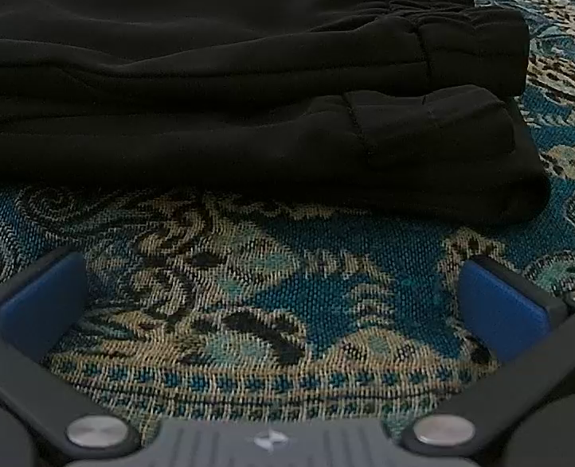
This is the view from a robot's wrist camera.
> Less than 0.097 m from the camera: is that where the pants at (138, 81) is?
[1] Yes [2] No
[2]
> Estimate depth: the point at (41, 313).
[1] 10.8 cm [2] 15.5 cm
[1]
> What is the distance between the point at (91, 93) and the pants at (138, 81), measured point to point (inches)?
0.6 in.
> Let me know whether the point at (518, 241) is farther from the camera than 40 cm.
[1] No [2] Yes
[1]
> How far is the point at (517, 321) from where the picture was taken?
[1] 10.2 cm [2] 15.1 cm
[1]
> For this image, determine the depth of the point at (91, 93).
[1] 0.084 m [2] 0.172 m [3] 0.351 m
[2]
